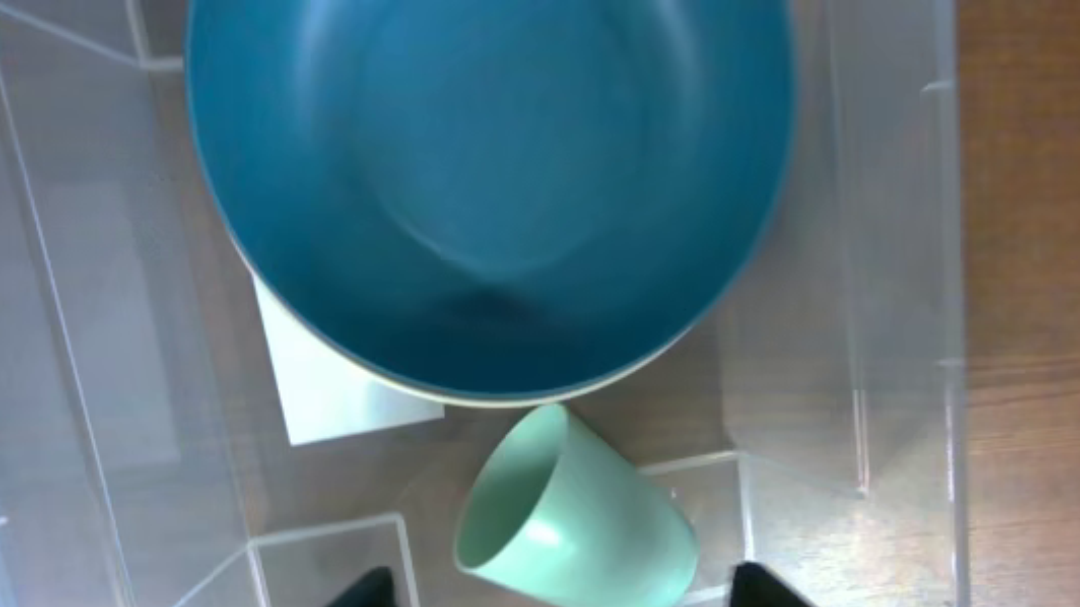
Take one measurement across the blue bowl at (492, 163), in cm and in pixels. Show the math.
Actual size ≈ 19.9 cm
Edge pixels: (218, 201), (774, 201)
Apparent size = 774 − 218 = 556 px
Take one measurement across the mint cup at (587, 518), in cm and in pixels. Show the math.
Actual size ≈ 7.2 cm
Edge pixels: (555, 604), (614, 450)
Apparent size = √((614 − 555)² + (604 − 450)²) = 165 px
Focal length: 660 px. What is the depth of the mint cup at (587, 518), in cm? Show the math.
Distance = focal length × actual size ÷ apparent size = 660 × 7.2 ÷ 165 = 28.8 cm
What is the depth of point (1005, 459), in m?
0.369
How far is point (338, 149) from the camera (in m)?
0.269
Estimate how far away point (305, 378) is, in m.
0.299
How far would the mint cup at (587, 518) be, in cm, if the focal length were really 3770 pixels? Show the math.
Distance = focal length × actual size ÷ apparent size = 3770 × 7.2 ÷ 165 = 164.5 cm
